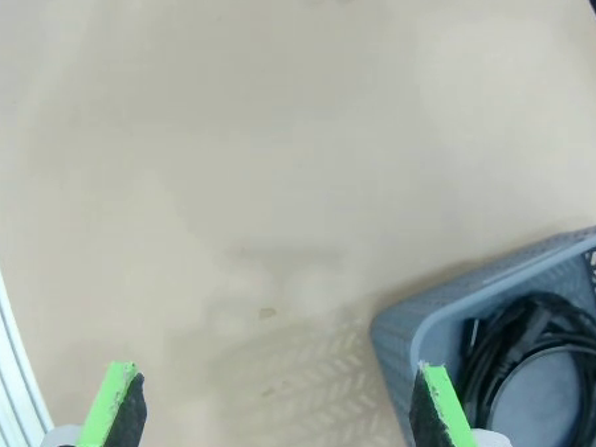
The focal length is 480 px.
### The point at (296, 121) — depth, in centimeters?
35.9 cm

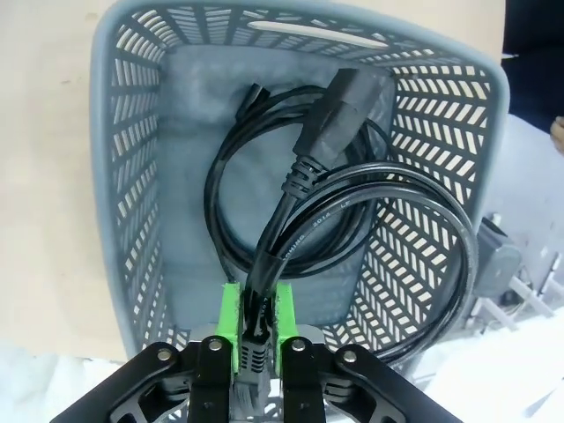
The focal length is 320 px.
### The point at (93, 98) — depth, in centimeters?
11.4 cm

